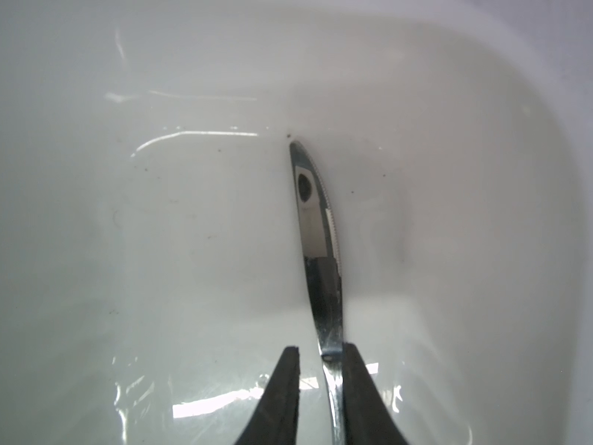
| the thin shiny knife at (320, 252) distance from fingertips (m) | 0.038 |
